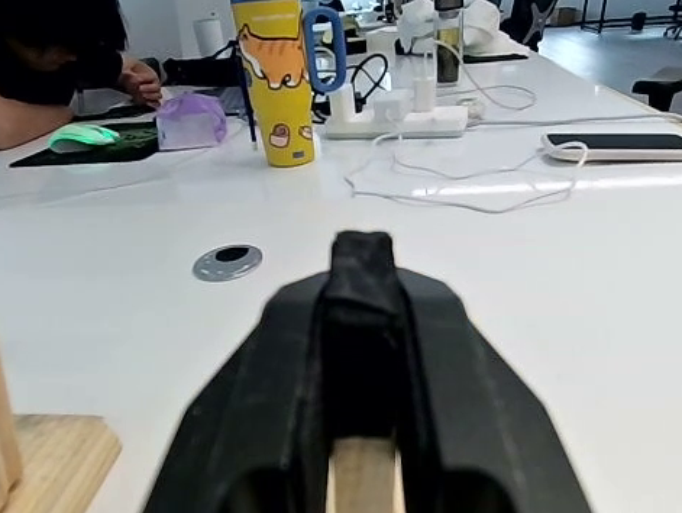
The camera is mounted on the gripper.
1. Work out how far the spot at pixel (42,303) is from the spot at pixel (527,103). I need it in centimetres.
66.3 cm.
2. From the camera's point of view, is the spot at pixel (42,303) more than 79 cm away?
No.
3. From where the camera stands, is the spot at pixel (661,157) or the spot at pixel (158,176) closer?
The spot at pixel (661,157).
